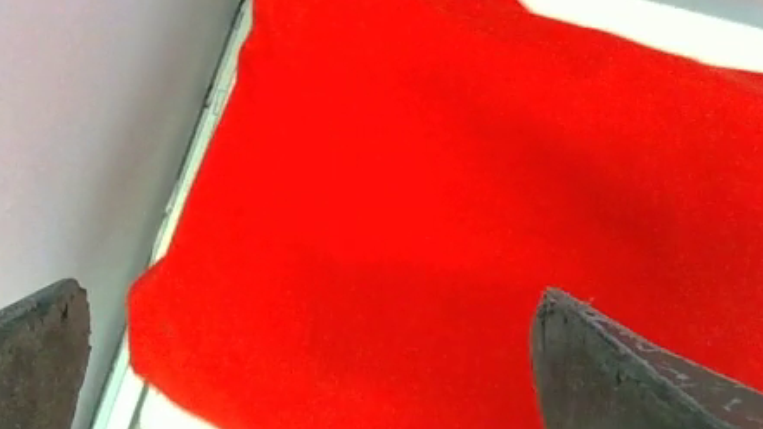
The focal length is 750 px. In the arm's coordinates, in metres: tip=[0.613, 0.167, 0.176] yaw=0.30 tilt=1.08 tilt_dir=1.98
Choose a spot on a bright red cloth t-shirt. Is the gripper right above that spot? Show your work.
Bright red cloth t-shirt: at (578, 260)
Where the gripper would land: (399, 324)
Gap right in the picture: about 0.068 m
Gap up in the picture: about 0.024 m
Picture right, in the arm's axes = (cos(yaw), sin(yaw)) = (cos(0.30), sin(0.30)) = (0.955, 0.296)
Picture up, in the arm's axes = (-sin(yaw), cos(yaw)) = (-0.296, 0.955)
Move = gap right * picture right + gap up * picture up = 0.068 * (0.955, 0.296) + 0.024 * (-0.296, 0.955) = (0.058, 0.043) m
Target = tip + move = (0.613, 0.167) + (0.058, 0.043) = (0.671, 0.210) m
Distance to move = sqrt(0.058^2 + 0.043^2) = 0.072 m
Lined up (within 0.02 m)? 0.072 >= 0.02, so no
